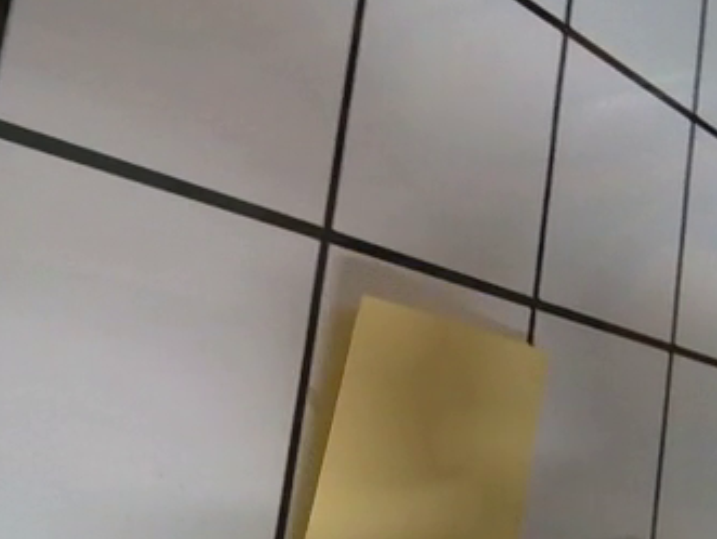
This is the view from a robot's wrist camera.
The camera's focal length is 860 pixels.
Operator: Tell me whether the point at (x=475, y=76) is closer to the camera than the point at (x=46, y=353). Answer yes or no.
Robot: no
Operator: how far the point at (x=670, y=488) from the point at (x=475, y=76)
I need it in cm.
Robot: Best guess: 19.8cm.
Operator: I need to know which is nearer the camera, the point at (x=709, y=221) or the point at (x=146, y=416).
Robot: The closer one is the point at (x=146, y=416).
